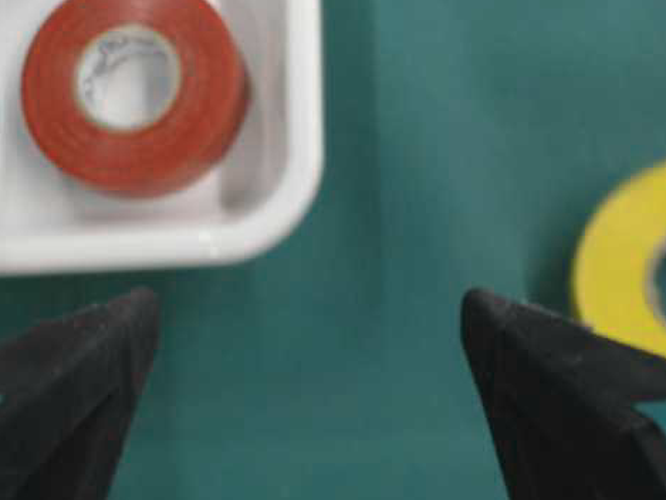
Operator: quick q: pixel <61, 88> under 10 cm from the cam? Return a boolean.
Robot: False
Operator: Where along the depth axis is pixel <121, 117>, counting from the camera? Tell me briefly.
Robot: Estimated at 31.1 cm.
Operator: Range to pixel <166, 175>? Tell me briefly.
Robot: It's 28.7 cm away.
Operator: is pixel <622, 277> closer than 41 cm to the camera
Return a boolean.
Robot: True
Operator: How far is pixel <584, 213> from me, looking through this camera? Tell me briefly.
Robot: Somewhere near 28.7 cm.
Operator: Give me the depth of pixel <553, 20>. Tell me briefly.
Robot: Approximately 30.1 cm.
